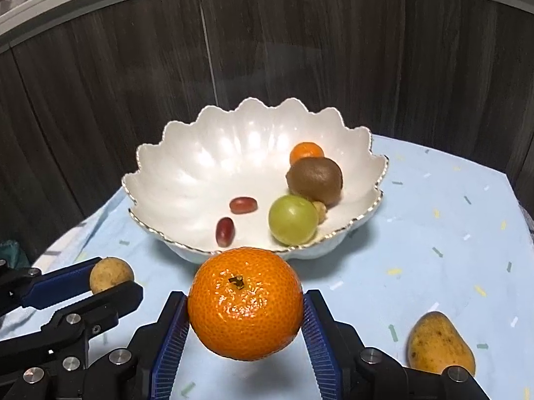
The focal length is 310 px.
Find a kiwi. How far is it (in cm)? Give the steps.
Pixel: (312, 178)
Endpoints: (289, 170), (342, 186)
Size in the image = sqrt((342 - 289)^2 + (186 - 170)^2) = 55 px
Actual size ≈ 6.0 cm
Distance = focal length * actual size / size in the image = 310 * 6.0 / 55 = 33.8 cm
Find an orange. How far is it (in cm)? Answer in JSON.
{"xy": [246, 293], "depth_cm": 10.2}
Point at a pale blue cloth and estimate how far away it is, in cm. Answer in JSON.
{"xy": [446, 242], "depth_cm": 27.9}
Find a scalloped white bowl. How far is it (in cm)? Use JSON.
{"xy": [213, 160], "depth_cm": 41.5}
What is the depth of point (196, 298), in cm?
10.9
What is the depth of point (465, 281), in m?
0.24
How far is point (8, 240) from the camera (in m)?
0.71
